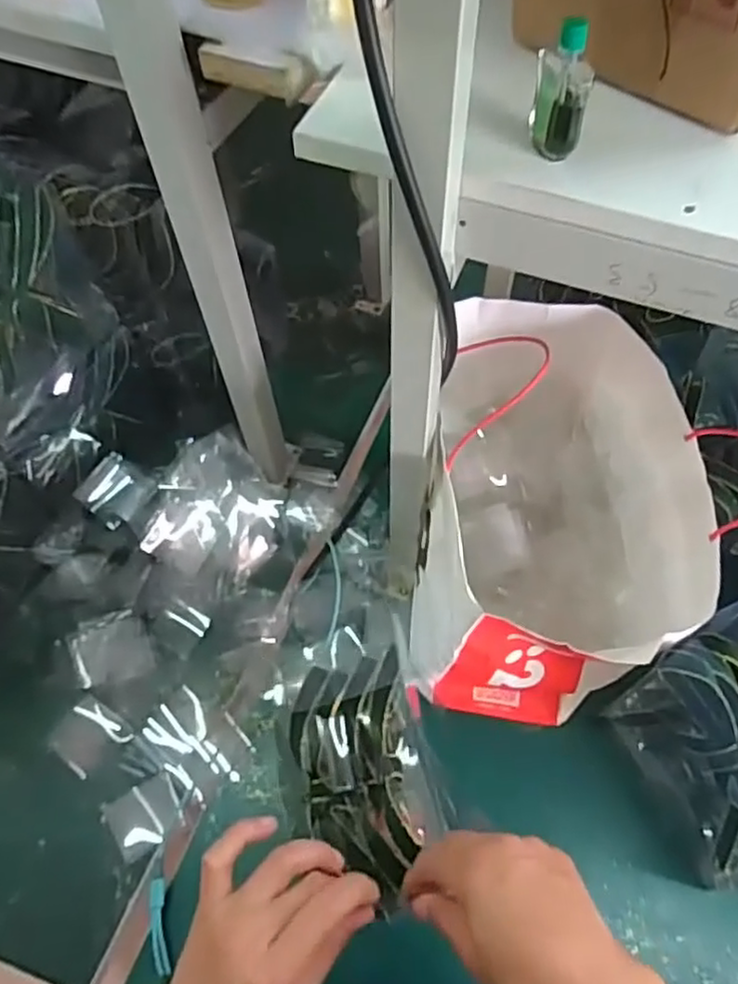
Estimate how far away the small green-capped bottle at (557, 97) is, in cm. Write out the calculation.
Opposite edges: (574, 17), (553, 162)
Real size ~ 7.7 cm
Size in pixels = sqrt((574 - 553)**2 + (162 - 17)**2) = 147 px
Focal length ~ 680 px
Depth = focal length * real size / size in pixels = 680 * 7.7 / 147 = 35.6 cm
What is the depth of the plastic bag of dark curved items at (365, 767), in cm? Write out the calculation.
Opposite edges: (317, 666), (389, 915)
Real size ~ 19.2 cm
Size in pixels = sqrt((389 - 317)**2 + (915 - 666)**2) = 259 px
Depth = focal length * real size / size in pixels = 680 * 19.2 / 259 = 50.4 cm
